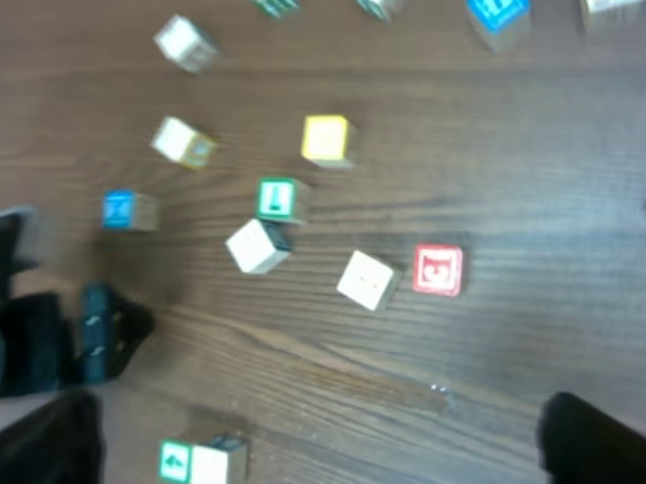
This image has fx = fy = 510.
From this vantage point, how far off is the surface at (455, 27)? roughly 358mm
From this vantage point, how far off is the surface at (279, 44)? roughly 417mm
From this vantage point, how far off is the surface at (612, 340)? roughly 301mm
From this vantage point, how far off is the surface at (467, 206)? roughly 343mm
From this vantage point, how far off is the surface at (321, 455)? roughly 370mm
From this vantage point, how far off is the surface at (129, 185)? roughly 470mm
